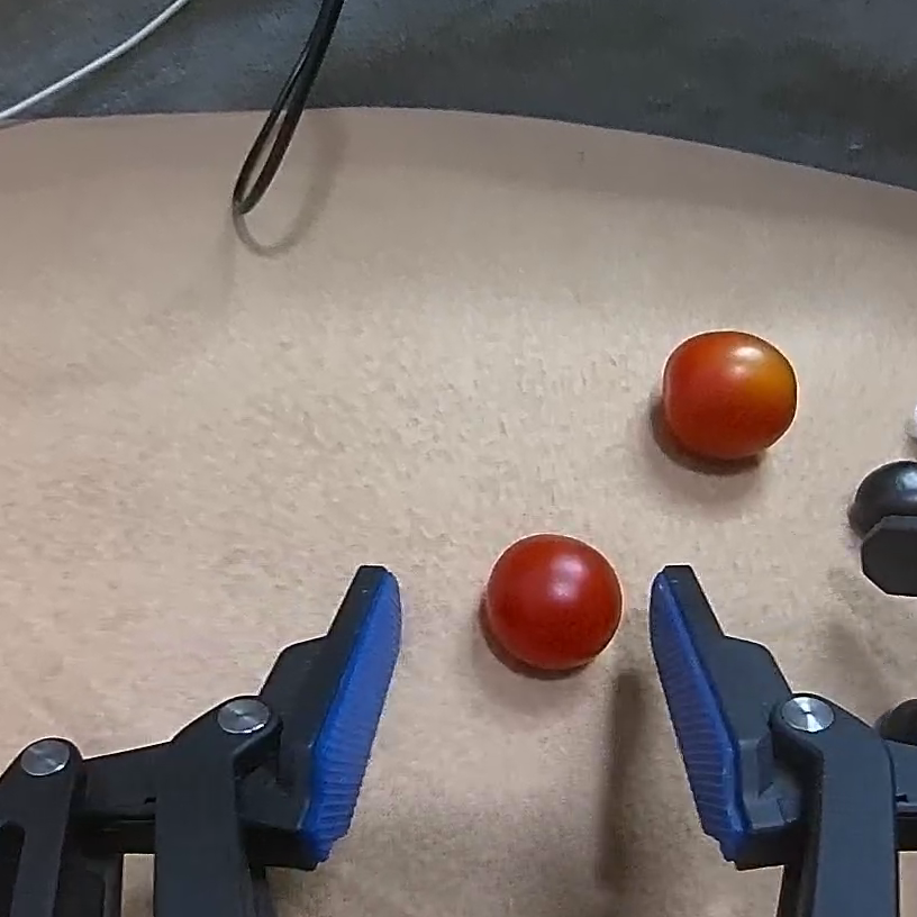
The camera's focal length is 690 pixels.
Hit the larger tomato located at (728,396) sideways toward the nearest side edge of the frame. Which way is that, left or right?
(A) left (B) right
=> B
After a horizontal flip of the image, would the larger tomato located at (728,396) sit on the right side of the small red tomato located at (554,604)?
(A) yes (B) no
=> B
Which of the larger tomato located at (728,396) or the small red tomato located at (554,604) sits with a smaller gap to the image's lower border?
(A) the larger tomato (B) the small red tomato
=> B
